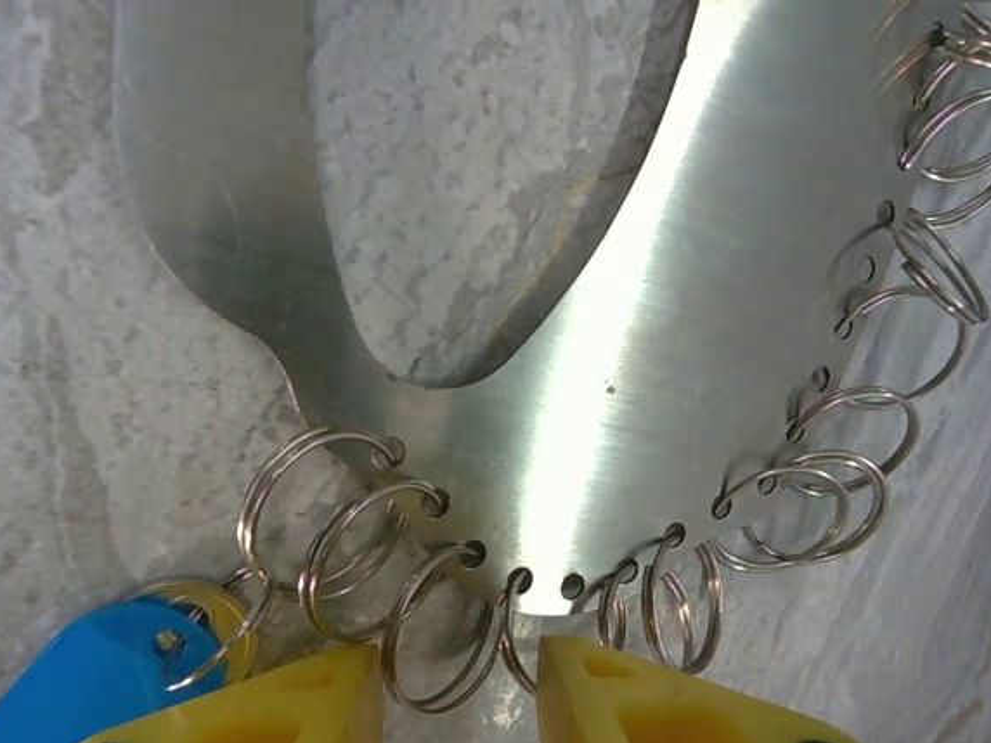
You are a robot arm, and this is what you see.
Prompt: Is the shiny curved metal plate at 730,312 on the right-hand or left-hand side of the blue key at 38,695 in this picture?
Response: right

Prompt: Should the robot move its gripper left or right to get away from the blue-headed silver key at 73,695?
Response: right

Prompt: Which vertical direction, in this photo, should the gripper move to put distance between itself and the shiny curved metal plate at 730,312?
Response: down

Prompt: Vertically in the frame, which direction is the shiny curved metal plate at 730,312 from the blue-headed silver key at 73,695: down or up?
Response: up

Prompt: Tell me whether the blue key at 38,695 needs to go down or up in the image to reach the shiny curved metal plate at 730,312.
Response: up

